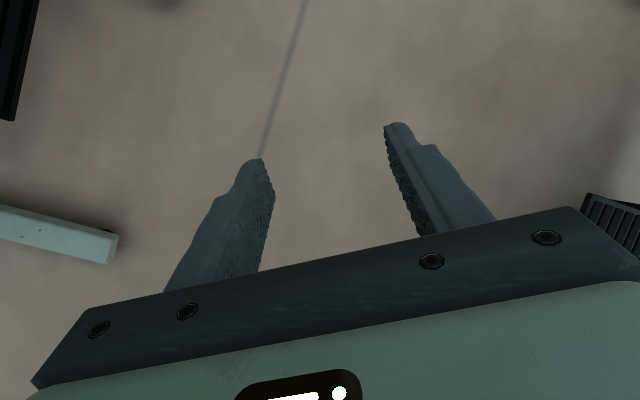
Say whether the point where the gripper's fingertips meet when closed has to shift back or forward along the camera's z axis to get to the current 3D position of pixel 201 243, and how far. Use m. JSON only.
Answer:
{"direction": "back", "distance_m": 0.064}

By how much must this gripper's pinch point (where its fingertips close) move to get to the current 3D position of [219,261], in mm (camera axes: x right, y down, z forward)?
(-34, 38, -76)

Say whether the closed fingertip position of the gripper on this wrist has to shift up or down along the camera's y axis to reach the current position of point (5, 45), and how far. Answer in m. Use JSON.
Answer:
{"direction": "up", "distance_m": 0.185}

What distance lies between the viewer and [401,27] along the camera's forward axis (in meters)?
0.679

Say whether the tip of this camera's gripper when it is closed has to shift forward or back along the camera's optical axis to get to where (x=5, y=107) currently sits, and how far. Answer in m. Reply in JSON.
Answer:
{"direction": "forward", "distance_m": 0.302}

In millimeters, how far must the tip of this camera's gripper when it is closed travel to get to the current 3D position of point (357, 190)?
542

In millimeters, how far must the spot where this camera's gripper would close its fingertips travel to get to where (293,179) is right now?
522

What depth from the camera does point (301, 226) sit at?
72.0 cm

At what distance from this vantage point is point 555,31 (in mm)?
715

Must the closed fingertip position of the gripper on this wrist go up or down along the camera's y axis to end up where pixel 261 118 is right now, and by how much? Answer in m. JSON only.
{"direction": "up", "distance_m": 0.135}

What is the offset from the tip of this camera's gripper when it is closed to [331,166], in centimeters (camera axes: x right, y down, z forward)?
(1.9, -4.7, 52.3)

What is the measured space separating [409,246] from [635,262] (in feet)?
0.116

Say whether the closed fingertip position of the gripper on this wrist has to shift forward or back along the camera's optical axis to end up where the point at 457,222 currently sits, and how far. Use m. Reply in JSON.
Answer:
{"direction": "back", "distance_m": 0.092}

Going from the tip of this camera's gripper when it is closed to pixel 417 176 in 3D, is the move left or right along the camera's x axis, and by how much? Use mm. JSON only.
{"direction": "right", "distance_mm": 30}

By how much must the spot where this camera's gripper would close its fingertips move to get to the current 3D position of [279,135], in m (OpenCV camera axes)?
(-0.081, -0.105, 0.501)

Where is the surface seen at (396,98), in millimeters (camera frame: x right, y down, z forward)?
(150, -199, 700)

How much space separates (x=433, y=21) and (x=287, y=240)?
0.511 meters

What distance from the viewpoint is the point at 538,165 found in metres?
0.758

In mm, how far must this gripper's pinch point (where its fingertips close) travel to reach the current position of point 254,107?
527

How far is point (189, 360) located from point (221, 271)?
45mm
